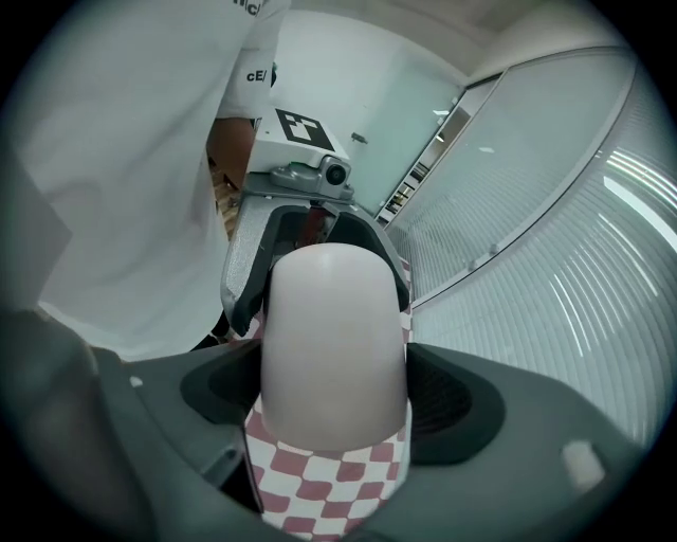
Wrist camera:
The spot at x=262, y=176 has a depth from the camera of 4.4 inches.
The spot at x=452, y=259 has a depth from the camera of 24.9 inches.
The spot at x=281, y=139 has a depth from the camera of 3.9 inches.
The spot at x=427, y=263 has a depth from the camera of 31.4 inches.
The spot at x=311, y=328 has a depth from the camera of 2.8 inches.
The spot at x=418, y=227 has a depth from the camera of 41.9 inches.
